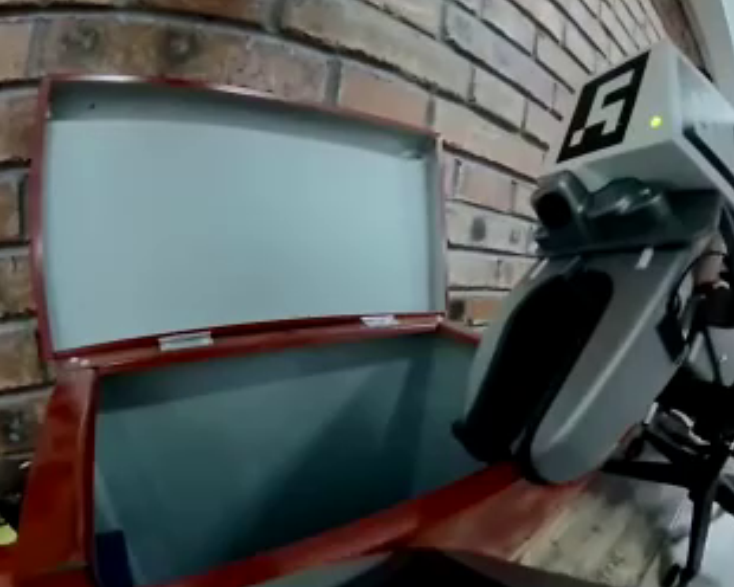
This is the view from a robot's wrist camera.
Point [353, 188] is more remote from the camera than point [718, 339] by 22.8 centimeters.
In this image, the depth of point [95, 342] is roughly 22.9 centimeters.
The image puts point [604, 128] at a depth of 14.1 centimeters.
